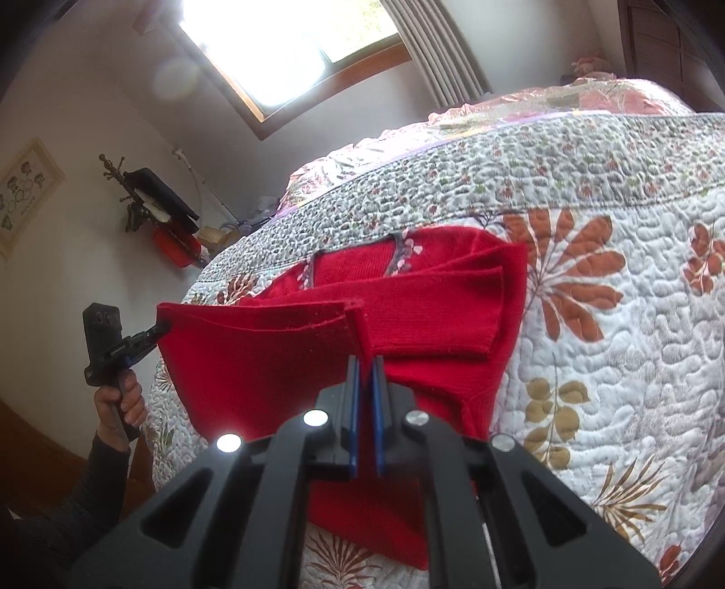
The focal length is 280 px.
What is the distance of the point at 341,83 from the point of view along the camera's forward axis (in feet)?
4.89

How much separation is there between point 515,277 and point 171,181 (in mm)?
2866

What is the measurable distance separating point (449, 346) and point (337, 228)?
303 mm

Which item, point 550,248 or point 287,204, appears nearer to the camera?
point 550,248

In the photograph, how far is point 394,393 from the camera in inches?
3.72

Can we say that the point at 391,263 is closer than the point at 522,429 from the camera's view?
No

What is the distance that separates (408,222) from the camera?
1.192 feet

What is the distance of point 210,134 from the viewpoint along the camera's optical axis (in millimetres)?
1899

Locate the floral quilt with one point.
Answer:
[612, 363]

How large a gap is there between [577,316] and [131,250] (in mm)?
2719

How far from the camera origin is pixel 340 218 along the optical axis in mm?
462

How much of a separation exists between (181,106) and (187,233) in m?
1.24

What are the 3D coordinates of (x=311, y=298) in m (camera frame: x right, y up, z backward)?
(-0.077, -0.002, -0.391)

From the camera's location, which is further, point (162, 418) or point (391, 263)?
point (162, 418)

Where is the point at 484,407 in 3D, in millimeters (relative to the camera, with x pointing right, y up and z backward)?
(94, -88, -193)

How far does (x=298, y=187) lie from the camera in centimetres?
138.5

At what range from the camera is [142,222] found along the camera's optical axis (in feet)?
5.50

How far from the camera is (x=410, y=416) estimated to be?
7.7 centimetres
